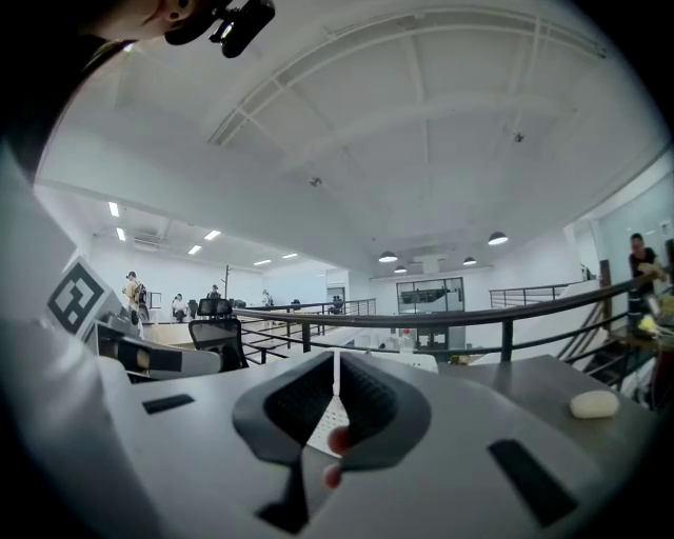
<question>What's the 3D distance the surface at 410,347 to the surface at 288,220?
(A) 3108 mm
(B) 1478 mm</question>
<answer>(A)</answer>
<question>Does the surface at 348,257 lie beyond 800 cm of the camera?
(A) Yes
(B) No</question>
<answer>(B)</answer>
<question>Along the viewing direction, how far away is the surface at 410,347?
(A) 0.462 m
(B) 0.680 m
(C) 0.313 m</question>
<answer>(B)</answer>
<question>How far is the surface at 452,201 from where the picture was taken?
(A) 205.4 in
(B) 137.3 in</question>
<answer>(B)</answer>
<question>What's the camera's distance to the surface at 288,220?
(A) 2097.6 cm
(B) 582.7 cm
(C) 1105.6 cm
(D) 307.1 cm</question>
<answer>(D)</answer>
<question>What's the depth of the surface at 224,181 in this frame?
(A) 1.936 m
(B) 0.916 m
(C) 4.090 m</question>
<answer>(A)</answer>
